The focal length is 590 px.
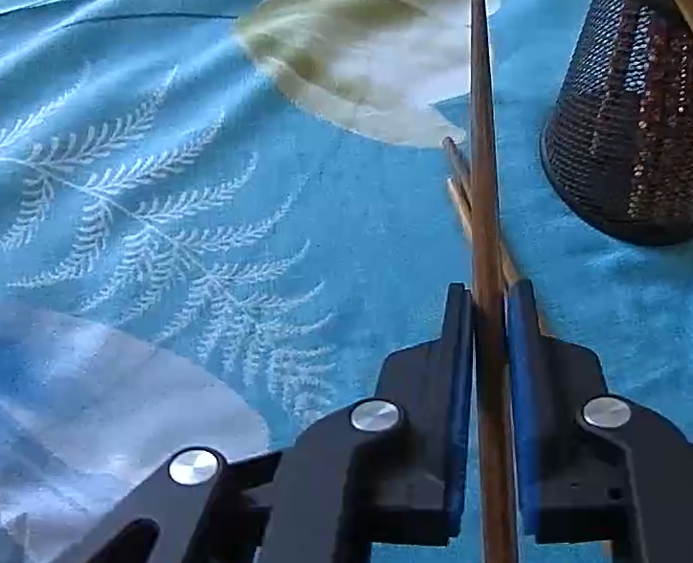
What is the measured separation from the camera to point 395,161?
22.2cm

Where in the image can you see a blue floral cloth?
[97, 153]

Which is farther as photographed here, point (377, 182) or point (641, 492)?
point (377, 182)

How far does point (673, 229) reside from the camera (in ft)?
0.638

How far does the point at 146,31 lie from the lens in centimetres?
25.7

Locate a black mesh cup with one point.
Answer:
[681,96]

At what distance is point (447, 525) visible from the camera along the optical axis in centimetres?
7.5

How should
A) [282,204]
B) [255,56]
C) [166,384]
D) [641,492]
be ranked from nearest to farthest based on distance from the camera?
[641,492] < [166,384] < [282,204] < [255,56]

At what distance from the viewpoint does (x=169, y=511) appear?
7.1cm

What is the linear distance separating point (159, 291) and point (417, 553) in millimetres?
114

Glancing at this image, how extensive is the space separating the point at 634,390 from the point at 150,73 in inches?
9.09

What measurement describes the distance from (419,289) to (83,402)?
0.118 meters

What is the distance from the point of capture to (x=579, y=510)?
0.228 feet

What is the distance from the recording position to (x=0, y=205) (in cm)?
20.6

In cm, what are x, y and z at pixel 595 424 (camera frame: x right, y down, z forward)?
(3.4, 2.2, 7.8)

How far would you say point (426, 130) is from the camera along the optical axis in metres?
0.230

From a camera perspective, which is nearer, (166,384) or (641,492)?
(641,492)

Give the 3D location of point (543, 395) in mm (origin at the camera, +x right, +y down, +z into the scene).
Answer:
(30, 19, 88)

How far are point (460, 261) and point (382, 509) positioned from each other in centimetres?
13.5
